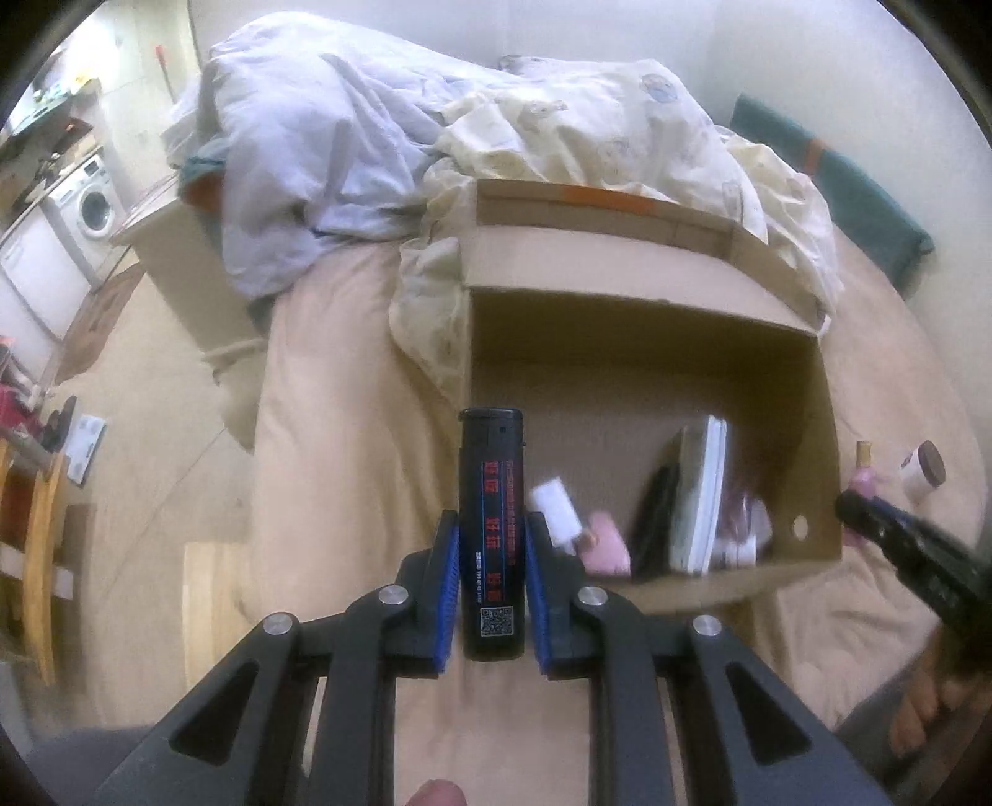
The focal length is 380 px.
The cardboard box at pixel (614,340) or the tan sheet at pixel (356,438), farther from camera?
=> The tan sheet
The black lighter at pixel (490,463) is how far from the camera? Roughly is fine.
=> 11 centimeters
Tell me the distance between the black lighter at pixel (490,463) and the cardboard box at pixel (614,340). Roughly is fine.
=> 20 centimeters
